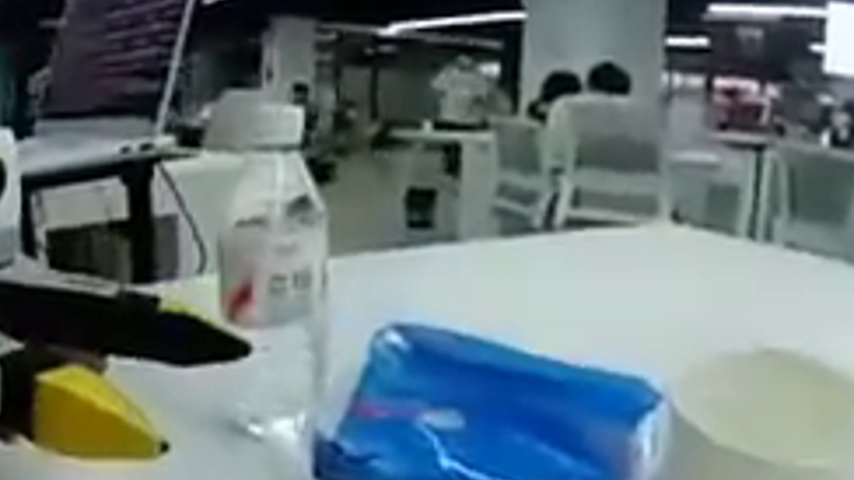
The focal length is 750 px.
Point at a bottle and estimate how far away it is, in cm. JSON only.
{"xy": [271, 229], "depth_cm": 36.0}
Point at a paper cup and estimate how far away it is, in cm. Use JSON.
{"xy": [771, 429], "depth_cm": 23.0}
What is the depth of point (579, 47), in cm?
467.7
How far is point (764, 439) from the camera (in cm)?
22.9
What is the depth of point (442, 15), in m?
4.88
